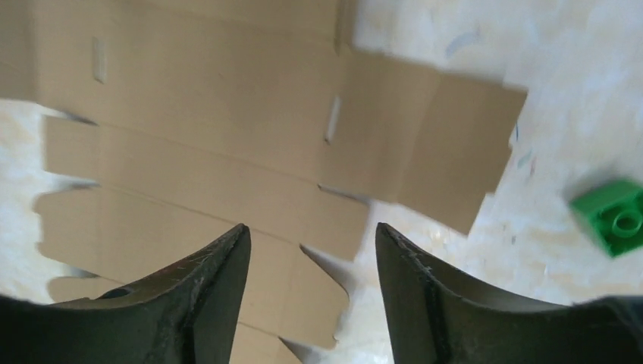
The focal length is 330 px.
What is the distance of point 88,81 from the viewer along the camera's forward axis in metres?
0.241

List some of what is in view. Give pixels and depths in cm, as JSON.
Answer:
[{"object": "small green cube", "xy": [616, 217], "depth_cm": 17.7}]

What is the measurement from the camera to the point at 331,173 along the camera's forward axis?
0.225 meters

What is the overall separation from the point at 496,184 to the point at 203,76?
0.674 ft

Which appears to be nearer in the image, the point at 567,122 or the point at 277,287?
the point at 567,122

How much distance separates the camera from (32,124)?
0.263 m

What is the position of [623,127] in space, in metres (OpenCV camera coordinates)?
(0.171, -0.032, 0.183)

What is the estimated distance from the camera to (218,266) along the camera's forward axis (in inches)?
3.96

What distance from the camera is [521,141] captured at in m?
0.196

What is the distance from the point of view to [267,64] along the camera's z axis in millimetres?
212

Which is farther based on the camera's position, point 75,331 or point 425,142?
point 425,142

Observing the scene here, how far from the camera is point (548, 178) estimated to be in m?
0.199

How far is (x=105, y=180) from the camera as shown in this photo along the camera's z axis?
265 millimetres

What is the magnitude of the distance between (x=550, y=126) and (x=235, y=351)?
296 mm

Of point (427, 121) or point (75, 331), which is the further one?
point (427, 121)

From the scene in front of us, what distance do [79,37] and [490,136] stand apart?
0.947 feet

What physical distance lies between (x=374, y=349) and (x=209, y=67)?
0.802 ft

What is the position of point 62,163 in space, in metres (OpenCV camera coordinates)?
(-0.215, -0.017, 0.268)
